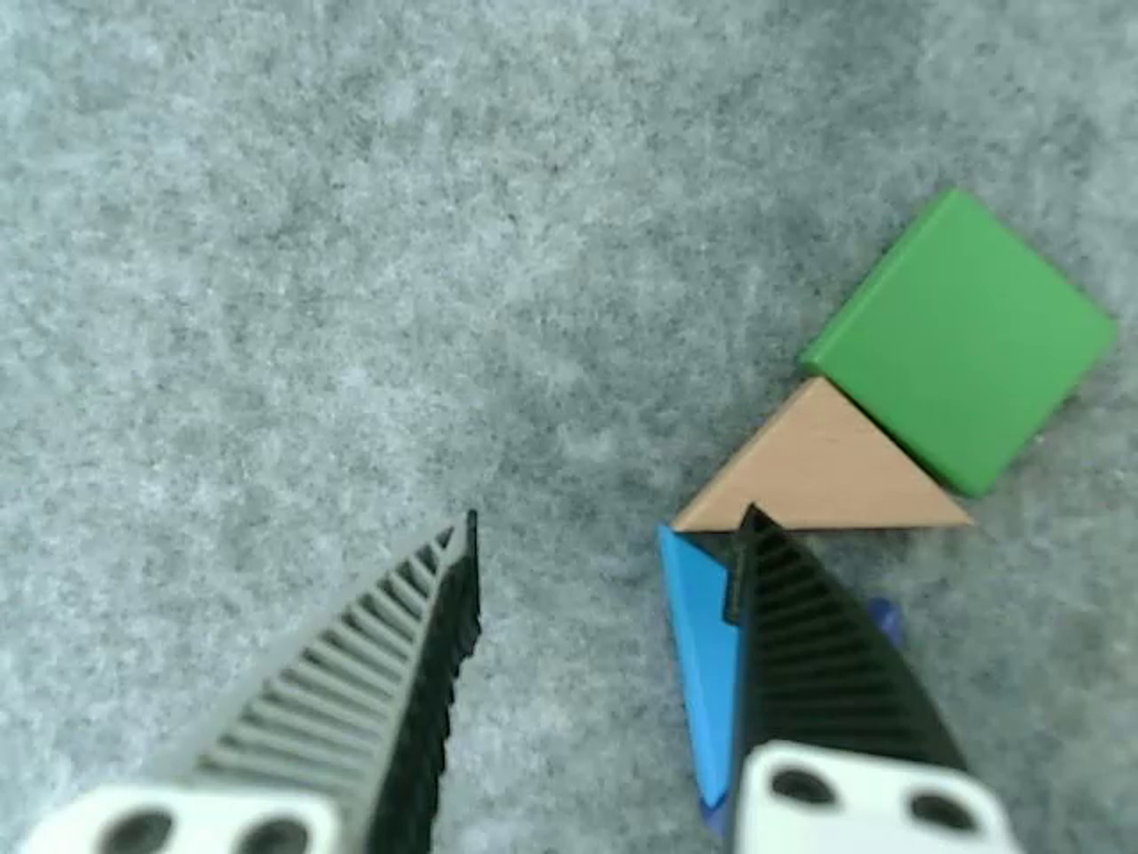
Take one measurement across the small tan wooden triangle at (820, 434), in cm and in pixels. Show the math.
Actual size ≈ 2.4 cm
Opposite edges: (819, 377), (822, 527)
Size in pixels = √((822 − 819)² + (527 − 377)²) = 150 px
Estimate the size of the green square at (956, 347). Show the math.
Actual size ≈ 3.5 cm
Opposite edges: (888, 429), (1036, 254)
Size in pixels = √((1036 − 888)² + (429 − 254)²) = 229 px
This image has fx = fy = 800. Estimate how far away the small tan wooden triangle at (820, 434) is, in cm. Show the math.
Distance = focal length × actual size / size in pixels = 800 × 2.4 / 150 = 12.8 cm
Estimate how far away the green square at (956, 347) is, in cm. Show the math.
Distance = focal length × actual size / size in pixels = 800 × 3.5 / 229 = 12.2 cm
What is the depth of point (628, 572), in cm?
14.0
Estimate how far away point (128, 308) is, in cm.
13.4
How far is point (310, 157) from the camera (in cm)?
13.3
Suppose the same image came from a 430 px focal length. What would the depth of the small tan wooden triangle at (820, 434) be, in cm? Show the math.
Distance = focal length × actual size / size in pixels = 430 × 2.4 / 150 = 6.9 cm
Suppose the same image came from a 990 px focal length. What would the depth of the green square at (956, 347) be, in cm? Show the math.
Distance = focal length × actual size / size in pixels = 990 × 3.5 / 229 = 15.1 cm
